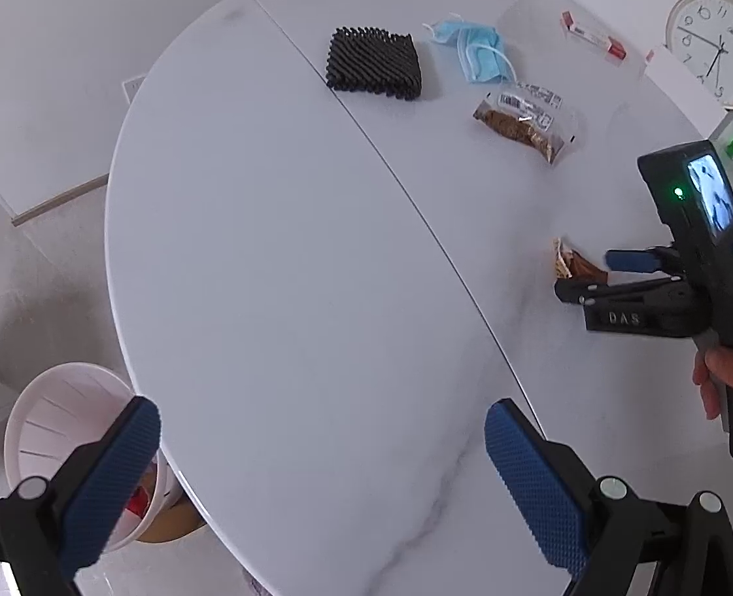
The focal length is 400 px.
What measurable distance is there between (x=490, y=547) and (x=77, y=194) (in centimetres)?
154.7

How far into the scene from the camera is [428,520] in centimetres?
22.5

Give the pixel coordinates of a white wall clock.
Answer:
[720, 47]

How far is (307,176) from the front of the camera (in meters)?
0.325

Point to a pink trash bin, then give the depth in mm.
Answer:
(66, 434), 488 mm

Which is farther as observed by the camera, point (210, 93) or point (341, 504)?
point (210, 93)

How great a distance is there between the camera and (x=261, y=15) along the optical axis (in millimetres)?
449

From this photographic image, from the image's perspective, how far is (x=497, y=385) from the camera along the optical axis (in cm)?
27.1

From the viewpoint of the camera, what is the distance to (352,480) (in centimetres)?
23.0

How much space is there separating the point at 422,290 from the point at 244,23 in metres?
0.440

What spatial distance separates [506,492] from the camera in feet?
0.783

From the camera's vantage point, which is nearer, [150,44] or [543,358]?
[543,358]

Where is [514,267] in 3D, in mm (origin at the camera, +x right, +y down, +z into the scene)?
(123, -25, 316)

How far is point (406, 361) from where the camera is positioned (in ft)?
0.882

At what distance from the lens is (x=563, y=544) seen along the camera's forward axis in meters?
0.069

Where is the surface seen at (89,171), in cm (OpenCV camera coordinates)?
(-95.4, -45.0, 111.3)

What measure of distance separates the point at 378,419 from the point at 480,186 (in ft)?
0.741

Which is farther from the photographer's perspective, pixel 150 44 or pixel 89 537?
pixel 150 44

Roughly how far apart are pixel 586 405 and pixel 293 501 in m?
0.225
